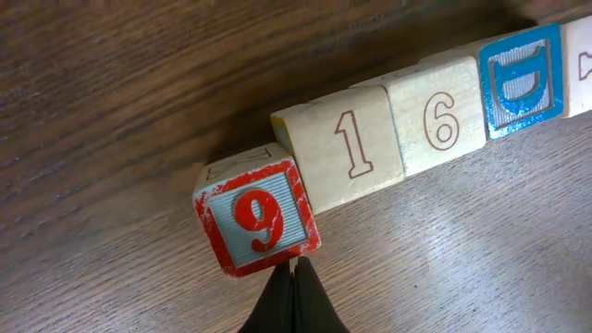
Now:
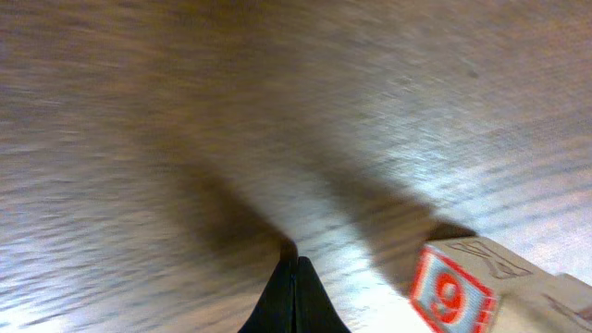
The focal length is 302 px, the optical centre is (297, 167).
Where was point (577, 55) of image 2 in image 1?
out of view
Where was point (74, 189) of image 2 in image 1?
out of view
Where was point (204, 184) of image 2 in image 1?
out of view
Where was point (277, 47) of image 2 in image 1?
out of view
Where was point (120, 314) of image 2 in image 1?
out of view
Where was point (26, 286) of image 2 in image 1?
out of view
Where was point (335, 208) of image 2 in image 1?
out of view
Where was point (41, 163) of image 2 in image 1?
out of view
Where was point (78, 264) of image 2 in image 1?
out of view
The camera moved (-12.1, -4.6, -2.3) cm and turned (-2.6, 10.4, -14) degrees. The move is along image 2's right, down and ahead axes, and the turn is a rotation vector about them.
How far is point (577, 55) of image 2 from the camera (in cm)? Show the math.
Same point in image 1: out of view, so can't triangulate
Depth ≈ 10.8 cm
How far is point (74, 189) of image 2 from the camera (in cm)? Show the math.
Same point in image 1: out of view, so can't triangulate
Depth ≈ 7.0 cm
